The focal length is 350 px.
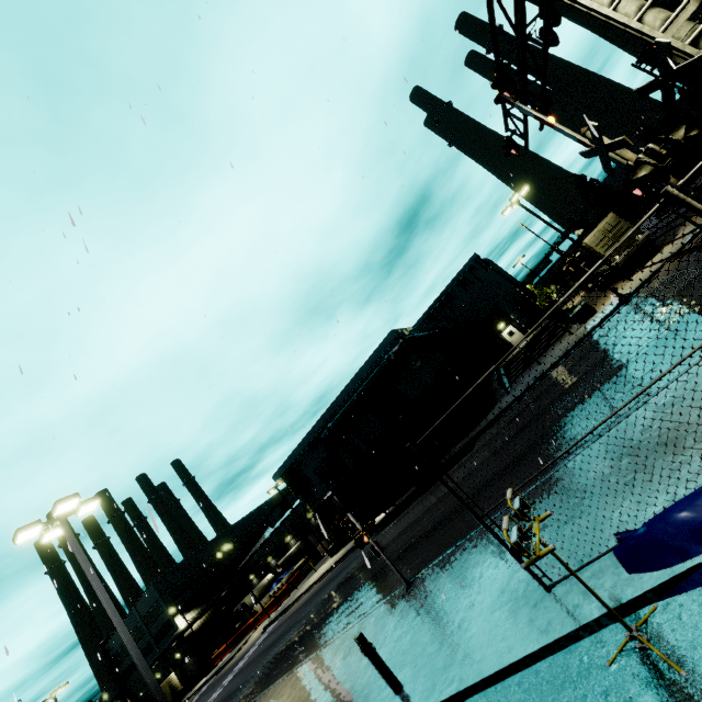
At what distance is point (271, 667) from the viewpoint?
1959 cm

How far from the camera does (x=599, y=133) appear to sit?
7.31 meters

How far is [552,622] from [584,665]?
745 mm

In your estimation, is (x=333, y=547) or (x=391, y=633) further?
(x=333, y=547)

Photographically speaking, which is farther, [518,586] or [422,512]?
[422,512]

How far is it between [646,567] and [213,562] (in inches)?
2818

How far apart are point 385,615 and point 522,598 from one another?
249 inches

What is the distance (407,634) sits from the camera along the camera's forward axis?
8.45 metres

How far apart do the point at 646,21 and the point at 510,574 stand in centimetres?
1055

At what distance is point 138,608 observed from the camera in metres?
56.1

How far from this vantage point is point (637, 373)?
10648mm

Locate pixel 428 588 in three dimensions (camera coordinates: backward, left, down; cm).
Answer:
(-968, -213, 655)

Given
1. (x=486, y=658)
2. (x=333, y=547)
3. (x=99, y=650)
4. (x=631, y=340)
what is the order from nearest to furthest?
(x=486, y=658), (x=631, y=340), (x=333, y=547), (x=99, y=650)

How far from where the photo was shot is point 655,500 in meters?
5.30

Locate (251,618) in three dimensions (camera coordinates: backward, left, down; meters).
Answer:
(-47.62, 13.47, 36.24)

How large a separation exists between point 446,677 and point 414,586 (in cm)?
505

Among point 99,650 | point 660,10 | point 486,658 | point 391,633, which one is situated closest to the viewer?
point 486,658

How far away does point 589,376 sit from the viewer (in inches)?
574

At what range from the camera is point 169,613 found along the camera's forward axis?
52.0 meters

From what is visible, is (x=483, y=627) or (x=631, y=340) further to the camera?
(x=631, y=340)

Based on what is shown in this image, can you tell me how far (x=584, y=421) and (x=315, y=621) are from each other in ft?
60.5

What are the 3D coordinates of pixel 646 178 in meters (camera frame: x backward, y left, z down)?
(-7.41, -6.24, -3.65)

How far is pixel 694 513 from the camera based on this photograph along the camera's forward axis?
4227mm
